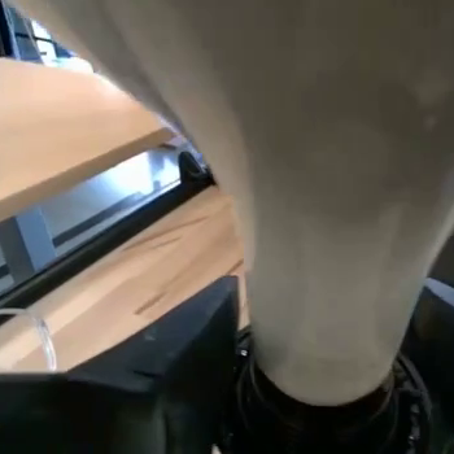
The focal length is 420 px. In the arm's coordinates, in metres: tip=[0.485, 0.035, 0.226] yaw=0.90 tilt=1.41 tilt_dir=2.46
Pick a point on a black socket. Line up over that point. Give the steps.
Black socket: at (319, 427)
Spot straight below the gripper: below the picture
Error right in the picture ≈ -0.001 m
Error up in the picture ≈ -0.034 m (measured parallel to the ground, though from here the point appears above the landing spot)
Picture right, in the arm's axes = (cos(yaw), sin(yaw)) = (cos(0.90), sin(0.90)) = (0.622, 0.783)
Picture up, in the arm's axes = (-sin(yaw), cos(yaw)) = (-0.783, 0.622)
Move = error right × picture right + error up × picture up = -0.001 × (0.622, 0.783) + (-0.034) × (-0.783, 0.622) = (0.026, -0.022) m
Goal = tip + move = (0.485, 0.035) + (0.026, -0.022) = (0.511, 0.013) m
Length of the move = √(0.026² + (-0.022)²) = 0.034 m
Lined up to begin with (within 0.02 m)? 0.034 ≥ 0.02, so no
